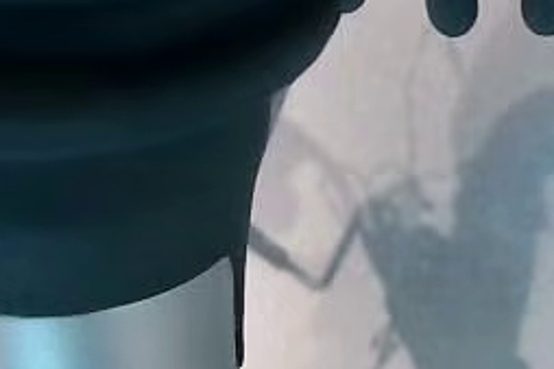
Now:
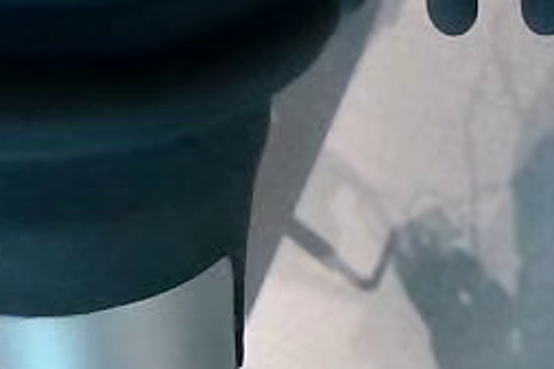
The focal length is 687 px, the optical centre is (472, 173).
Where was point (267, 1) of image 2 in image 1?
on the gripper
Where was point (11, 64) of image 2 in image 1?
on the gripper
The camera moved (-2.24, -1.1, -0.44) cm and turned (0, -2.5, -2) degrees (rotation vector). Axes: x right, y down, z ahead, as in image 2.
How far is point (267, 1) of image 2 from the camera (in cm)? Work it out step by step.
Match in image 1: it moves with the camera, so can't triangulate
Depth ≈ 7.5 cm
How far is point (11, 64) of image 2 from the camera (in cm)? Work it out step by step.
Match in image 1: it moves with the camera, so can't triangulate
Depth ≈ 6.3 cm
